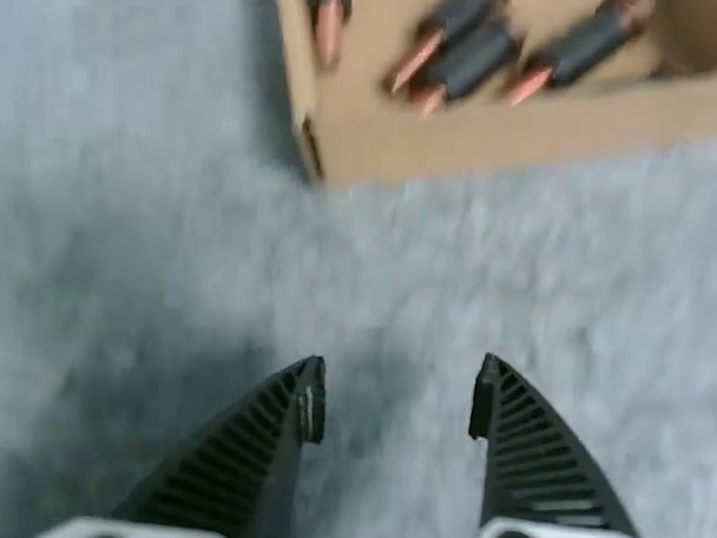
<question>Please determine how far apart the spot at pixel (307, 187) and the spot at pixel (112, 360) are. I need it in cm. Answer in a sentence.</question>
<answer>As the crow flies, the spot at pixel (307, 187) to the spot at pixel (112, 360) is 8.2 centimeters.</answer>
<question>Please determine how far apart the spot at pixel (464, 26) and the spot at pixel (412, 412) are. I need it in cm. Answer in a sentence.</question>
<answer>As the crow flies, the spot at pixel (464, 26) to the spot at pixel (412, 412) is 13.7 centimeters.</answer>
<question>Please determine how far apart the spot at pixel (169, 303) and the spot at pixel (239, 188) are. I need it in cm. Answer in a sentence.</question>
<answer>As the crow flies, the spot at pixel (169, 303) to the spot at pixel (239, 188) is 4.6 centimeters.</answer>
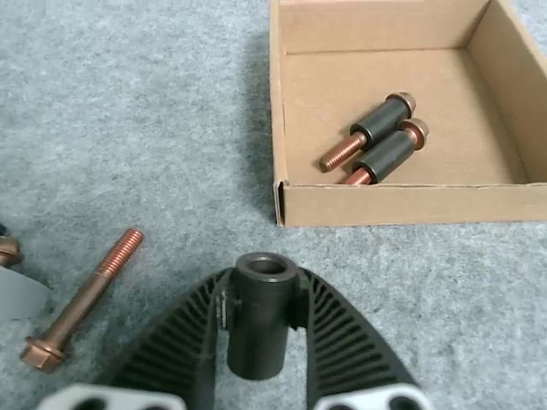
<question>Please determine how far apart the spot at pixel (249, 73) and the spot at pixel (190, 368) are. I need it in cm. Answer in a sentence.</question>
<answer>As the crow flies, the spot at pixel (249, 73) to the spot at pixel (190, 368) is 23.2 centimeters.</answer>
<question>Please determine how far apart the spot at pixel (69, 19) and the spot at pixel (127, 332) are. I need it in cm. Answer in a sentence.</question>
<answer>As the crow flies, the spot at pixel (69, 19) to the spot at pixel (127, 332) is 27.3 centimeters.</answer>
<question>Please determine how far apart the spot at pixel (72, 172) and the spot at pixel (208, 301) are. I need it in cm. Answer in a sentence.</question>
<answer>As the crow flies, the spot at pixel (72, 172) to the spot at pixel (208, 301) is 16.1 centimeters.</answer>
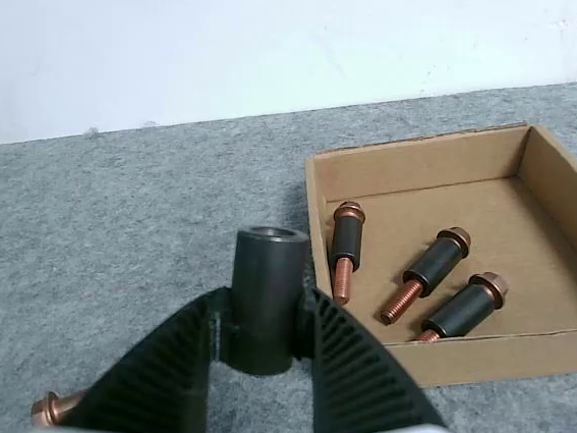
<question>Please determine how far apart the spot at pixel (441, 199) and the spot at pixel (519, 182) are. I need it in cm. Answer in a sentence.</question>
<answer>As the crow flies, the spot at pixel (441, 199) to the spot at pixel (519, 182) is 5.4 centimeters.</answer>
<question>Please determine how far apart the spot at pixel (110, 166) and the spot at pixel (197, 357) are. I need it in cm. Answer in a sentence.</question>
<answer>As the crow flies, the spot at pixel (110, 166) to the spot at pixel (197, 357) is 35.8 centimeters.</answer>
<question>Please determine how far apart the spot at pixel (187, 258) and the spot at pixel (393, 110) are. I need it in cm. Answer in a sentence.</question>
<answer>As the crow flies, the spot at pixel (187, 258) to the spot at pixel (393, 110) is 23.7 centimeters.</answer>
